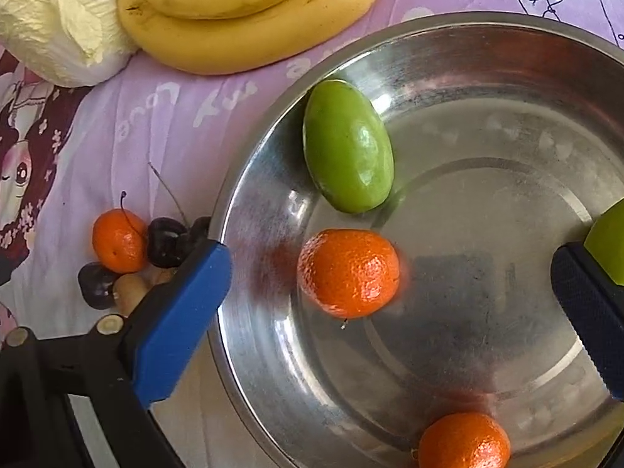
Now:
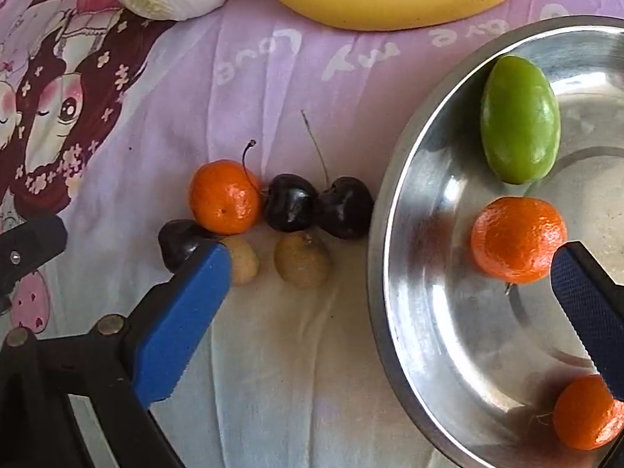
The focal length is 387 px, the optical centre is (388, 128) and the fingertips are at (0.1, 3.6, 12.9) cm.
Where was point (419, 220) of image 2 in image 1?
[261, 254]
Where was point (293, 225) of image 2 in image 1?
[169, 262]
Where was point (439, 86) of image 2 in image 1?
[263, 124]
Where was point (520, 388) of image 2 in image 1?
[389, 422]
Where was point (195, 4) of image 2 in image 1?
[94, 72]
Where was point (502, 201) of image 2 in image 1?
[323, 235]
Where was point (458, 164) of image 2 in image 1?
[298, 196]
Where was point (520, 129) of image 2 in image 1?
[333, 159]
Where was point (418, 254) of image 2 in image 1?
[264, 287]
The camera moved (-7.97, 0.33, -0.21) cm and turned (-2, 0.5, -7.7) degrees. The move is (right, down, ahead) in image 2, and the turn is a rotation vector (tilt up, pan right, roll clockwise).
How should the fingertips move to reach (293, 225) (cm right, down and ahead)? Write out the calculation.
Same point in image 1: (169, 262)
Lens distortion: too large to triangulate
Depth ≈ 17.2 cm
Right of the camera ≈ -4.4 cm
Down from the camera ≈ 4.5 cm
From the fingertips = (right, down, depth) - fingertips = (-4.4, 4.5, 17.2) - (0.1, 3.6, 12.9) = (-4.5, 0.9, 4.3) cm
Is that point where the fingertips would close? no
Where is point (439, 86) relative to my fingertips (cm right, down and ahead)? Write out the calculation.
Same point in image 1: (263, 124)
Lens distortion: small
Without the rotation = (263, 124) rotated by (2, -0.5, 7.7) degrees = (262, 93)
Parallax in x = 262 - 439 = -177 px
Pixels from centre = 262 - 388 = -126 px
Depth = (focal length · move right - pixels from centre · move ahead) / parallax = (387 · (-7.97) - (-126) · (-0.21)) / (-177) = (-3084.39 - 26.46) / (-177) = -3110.85 / (-177) = 17.6 cm
Right of the camera = (x - centre x) · depth / focal length = (439 - 388) · 17.6 / 387 = 2.3 cm
Down from the camera = (y - centre y) · depth / focal length = (86 - 128) · 17.6 / 387 = -1.9 cm
From the fingertips = (right, down, depth) - fingertips = (2.3, -1.9, 17.6) - (0.1, 3.6, 12.9) = (2.2, -5.5, 4.7) cm
Is that point where the fingertips would close? no
